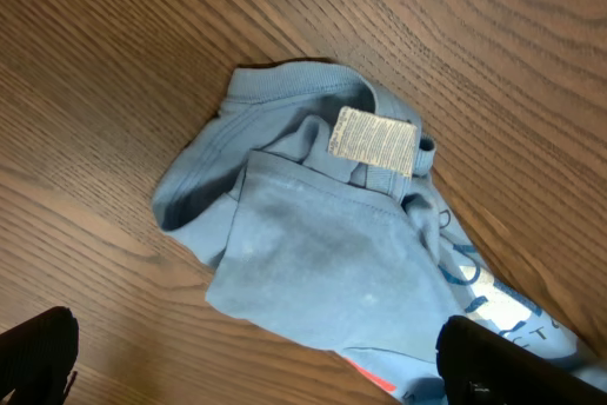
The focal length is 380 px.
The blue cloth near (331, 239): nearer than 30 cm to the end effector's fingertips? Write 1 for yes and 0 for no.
1

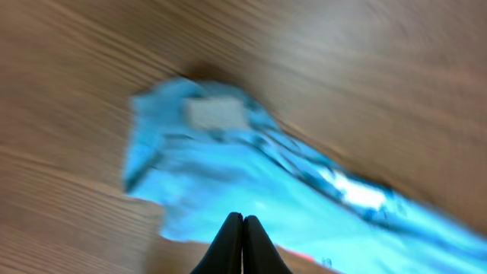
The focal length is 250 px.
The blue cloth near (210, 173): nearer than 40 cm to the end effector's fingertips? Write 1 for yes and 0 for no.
1

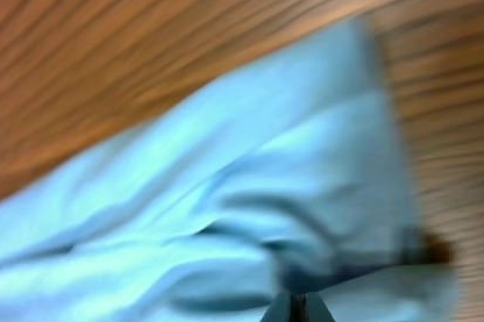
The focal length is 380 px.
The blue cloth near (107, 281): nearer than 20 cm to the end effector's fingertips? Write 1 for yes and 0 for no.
1

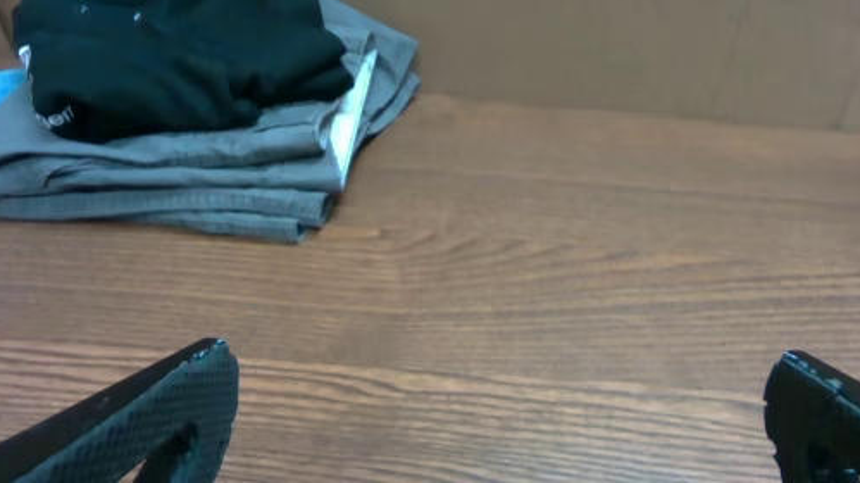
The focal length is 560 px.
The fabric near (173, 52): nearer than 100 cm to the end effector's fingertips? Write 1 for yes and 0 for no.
1

